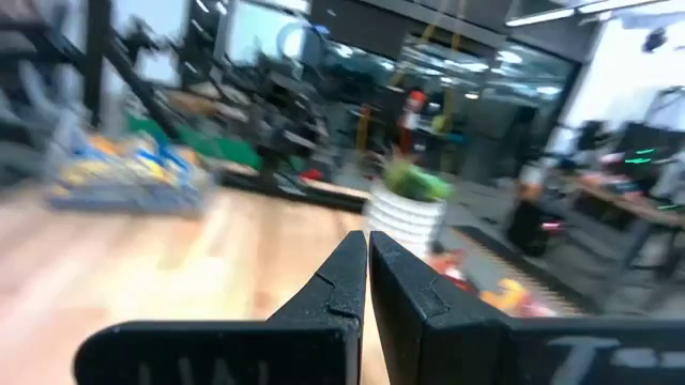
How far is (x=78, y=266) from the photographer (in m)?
0.395

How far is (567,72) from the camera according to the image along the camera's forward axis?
426.6 cm

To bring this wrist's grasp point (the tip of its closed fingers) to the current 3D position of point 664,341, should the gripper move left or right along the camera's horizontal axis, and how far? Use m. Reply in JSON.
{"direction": "right", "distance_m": 0.021}

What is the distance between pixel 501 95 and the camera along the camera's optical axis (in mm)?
4252

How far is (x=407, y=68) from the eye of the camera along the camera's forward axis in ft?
13.041

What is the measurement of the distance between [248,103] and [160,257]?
10.71 inches

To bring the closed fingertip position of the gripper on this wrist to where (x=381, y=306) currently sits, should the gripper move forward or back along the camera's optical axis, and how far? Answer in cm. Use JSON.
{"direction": "back", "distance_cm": 2.3}

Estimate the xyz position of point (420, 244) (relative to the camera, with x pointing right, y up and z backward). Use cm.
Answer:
(14.0, -9.3, -61.0)

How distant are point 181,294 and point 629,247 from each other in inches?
144.27

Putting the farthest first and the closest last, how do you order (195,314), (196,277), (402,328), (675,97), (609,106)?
(609,106), (675,97), (196,277), (195,314), (402,328)

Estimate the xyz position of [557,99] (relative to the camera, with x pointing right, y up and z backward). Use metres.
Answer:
(2.723, 1.148, -4.331)

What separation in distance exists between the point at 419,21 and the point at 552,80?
1887 mm

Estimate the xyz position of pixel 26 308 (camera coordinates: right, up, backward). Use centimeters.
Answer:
(-29.7, -11.1, -32.6)

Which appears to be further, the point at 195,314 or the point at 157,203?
the point at 157,203

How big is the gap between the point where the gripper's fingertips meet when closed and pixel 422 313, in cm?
5.0

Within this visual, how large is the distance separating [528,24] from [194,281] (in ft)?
15.859

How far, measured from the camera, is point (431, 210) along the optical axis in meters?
0.593

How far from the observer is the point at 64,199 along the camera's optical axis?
0.495 metres

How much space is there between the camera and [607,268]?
3084 millimetres

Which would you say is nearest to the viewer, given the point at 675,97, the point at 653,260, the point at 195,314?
the point at 195,314

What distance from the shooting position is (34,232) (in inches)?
17.00

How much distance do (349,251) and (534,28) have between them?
5005 millimetres

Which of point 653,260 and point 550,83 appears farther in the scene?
point 550,83

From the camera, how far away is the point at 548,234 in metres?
3.285

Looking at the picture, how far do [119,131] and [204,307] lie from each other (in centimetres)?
50.5

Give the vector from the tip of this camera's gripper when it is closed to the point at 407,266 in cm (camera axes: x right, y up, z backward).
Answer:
(0.5, 0.1, 3.0)

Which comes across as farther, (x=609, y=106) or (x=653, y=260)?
(x=609, y=106)
